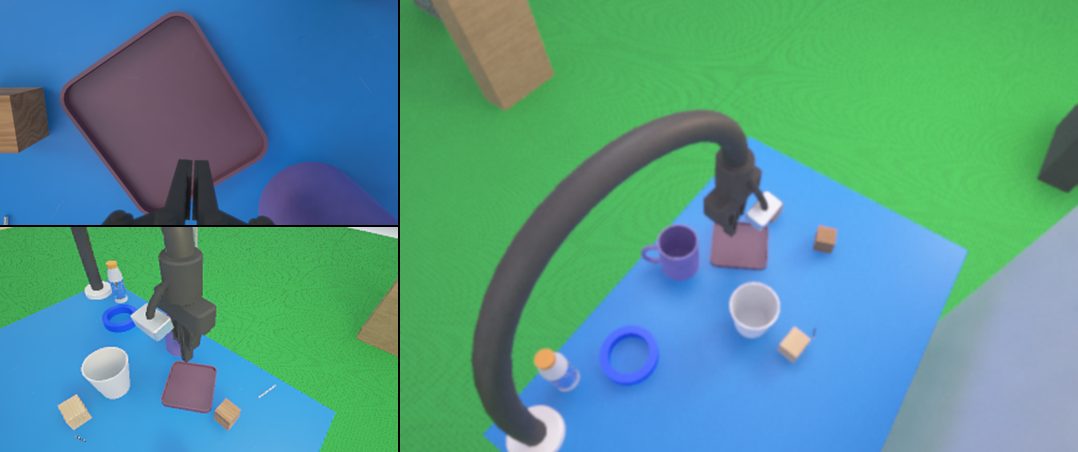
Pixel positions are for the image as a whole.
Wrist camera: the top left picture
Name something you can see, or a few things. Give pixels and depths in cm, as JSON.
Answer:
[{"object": "tray", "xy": [163, 111], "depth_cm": 20.7}, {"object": "cube", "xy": [5, 119], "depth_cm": 17.3}]

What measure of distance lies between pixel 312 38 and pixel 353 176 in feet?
0.371

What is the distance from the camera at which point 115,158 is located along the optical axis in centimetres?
21.6

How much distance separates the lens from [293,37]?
0.197 m

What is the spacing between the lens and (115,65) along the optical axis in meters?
0.199

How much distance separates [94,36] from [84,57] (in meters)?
0.017

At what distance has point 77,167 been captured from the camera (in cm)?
22.1

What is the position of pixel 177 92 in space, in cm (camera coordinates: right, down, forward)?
(-1.6, -1.5, 20.4)

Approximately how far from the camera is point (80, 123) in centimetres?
20.5

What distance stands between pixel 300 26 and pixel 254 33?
0.032 meters

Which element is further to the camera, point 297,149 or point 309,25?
point 297,149

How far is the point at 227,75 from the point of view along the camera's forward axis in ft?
0.633

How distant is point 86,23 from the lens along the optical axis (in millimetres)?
196

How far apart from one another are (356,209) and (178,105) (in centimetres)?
12.8

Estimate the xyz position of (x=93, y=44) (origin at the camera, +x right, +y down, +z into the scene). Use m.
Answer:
(-0.076, -0.049, 0.199)

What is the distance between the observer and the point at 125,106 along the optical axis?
8.11 inches
